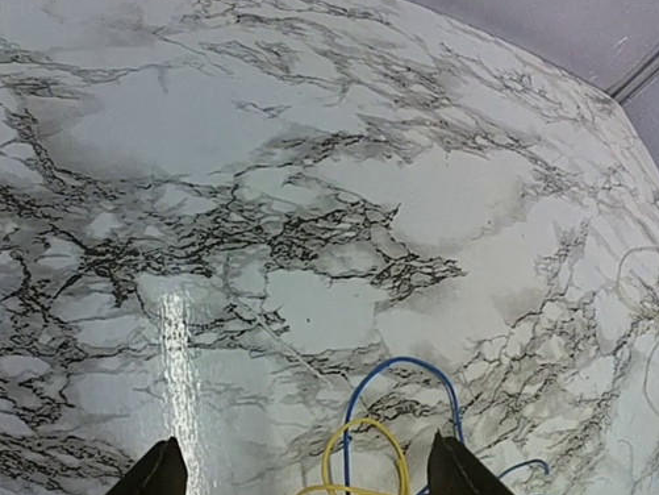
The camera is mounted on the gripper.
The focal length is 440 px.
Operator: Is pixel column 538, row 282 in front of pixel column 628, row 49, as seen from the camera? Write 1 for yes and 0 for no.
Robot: 1
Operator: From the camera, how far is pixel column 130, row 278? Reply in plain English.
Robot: About 17.5 cm.
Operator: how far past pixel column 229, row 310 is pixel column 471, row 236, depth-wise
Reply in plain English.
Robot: The gap is 9.2 cm.
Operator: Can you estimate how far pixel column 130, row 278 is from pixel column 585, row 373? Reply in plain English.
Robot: About 29.3 cm.
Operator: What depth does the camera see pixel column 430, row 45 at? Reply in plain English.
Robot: Pixel column 430, row 45 sits about 39.3 cm away.
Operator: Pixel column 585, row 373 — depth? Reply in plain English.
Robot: 27.2 cm or so.
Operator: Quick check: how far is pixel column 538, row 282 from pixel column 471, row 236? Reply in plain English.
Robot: I get 6.5 cm.
